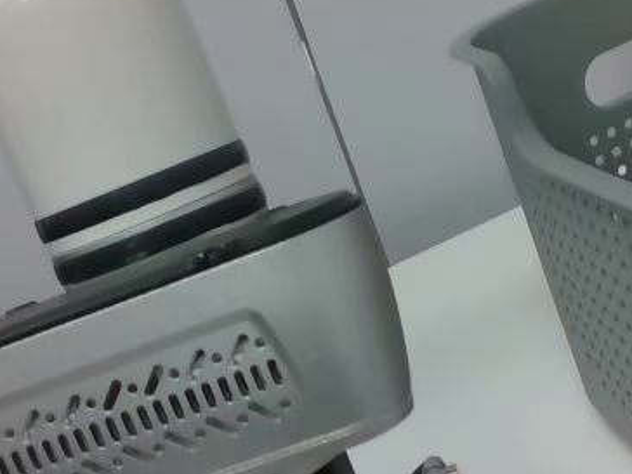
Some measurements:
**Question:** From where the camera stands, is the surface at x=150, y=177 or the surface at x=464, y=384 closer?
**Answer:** The surface at x=150, y=177

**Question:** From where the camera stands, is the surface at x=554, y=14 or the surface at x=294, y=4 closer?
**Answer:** The surface at x=554, y=14

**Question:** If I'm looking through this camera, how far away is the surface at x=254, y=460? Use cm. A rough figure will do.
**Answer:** Around 23 cm

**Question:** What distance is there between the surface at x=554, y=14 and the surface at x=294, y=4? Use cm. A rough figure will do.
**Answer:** Around 33 cm

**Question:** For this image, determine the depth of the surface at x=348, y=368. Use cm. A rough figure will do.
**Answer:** Around 22 cm

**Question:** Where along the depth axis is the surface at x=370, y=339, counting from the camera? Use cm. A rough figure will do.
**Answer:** Around 22 cm

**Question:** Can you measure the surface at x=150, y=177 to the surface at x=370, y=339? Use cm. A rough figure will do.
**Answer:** Around 6 cm

